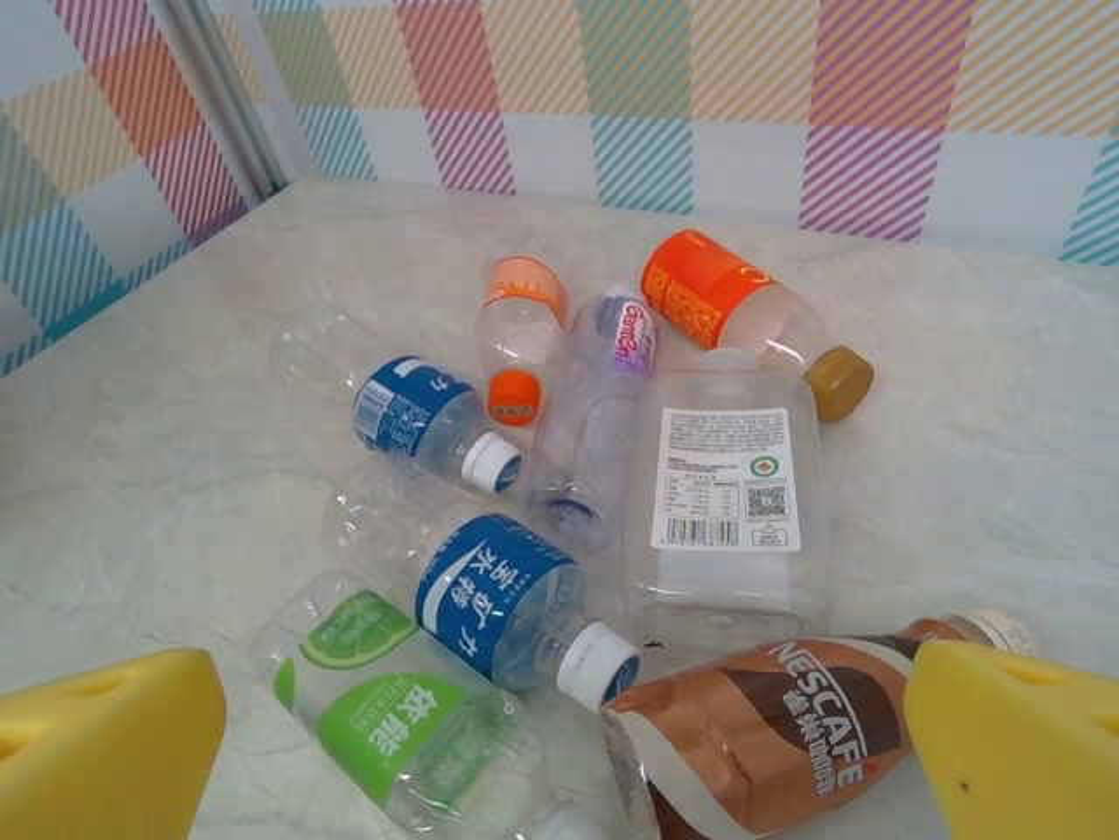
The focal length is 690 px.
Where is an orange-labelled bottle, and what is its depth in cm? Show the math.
Pixel: (721, 298)
Edge pixels: (650, 257), (867, 392)
Apparent size = √((867 - 650)² + (392 - 257)²) = 256 px
Physical size ≈ 15.3 cm
Distance from the camera = focal length · physical size / apparent size = 690 · 15.3 / 256 = 41.2 cm
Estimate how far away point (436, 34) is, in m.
0.581
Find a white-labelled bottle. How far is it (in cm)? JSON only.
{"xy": [432, 742], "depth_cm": 23.9}
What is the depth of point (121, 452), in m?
0.472
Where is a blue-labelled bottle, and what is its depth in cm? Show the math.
Pixel: (413, 410)
Edge pixels: (372, 448), (423, 360)
Apparent size = √((423 - 372)² + (448 - 360)²) = 102 px
Physical size ≈ 5.6 cm
Distance from the camera = focal length · physical size / apparent size = 690 · 5.6 / 102 = 37.9 cm
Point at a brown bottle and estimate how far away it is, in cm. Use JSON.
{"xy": [752, 742], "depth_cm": 21.9}
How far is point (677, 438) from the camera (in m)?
0.328
